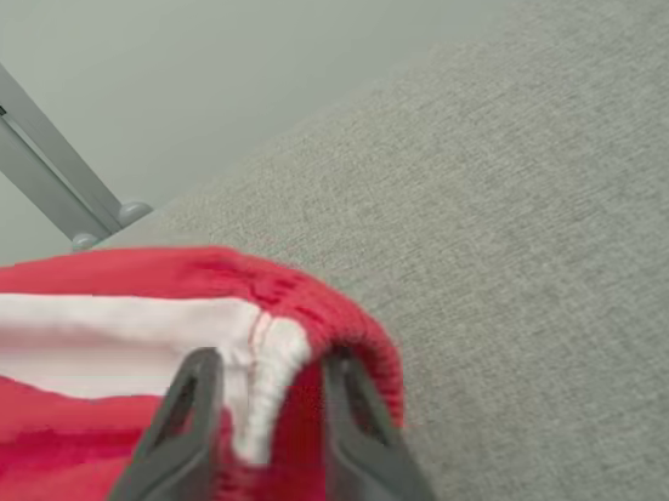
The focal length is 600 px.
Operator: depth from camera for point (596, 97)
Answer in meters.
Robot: 0.200 meters
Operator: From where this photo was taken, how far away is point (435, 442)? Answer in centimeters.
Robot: 13.2 centimeters
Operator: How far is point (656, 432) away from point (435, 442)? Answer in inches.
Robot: 1.6 inches
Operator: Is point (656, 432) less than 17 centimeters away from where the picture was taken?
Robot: yes
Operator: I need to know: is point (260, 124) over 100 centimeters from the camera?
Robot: no
